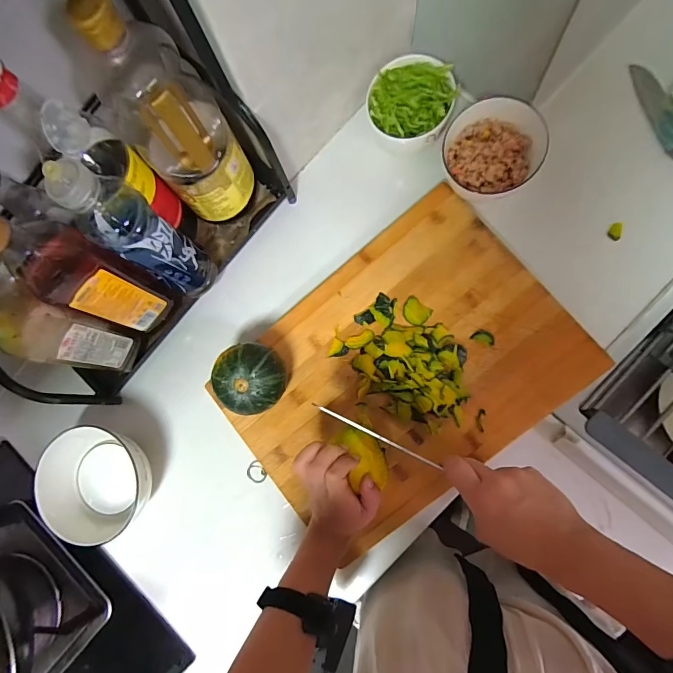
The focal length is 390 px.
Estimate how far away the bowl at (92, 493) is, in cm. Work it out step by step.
Edge pixels: (92, 426), (92, 546)
Actual size ≈ 16.4 cm
Size in pixels = 546 - 426 = 120 px
Distance = focal length * actual size / size in pixels = 390 * 16.4 / 120 = 53.3 cm
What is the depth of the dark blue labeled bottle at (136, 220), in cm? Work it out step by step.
Edge pixels: (43, 166), (214, 280)
Actual size ≈ 23.1 cm
Size in pixels = sqrt((214 - 43)^2 + (280 - 166)^2) = 206 px
Distance = focal length * actual size / size in pixels = 390 * 23.1 / 206 = 43.7 cm
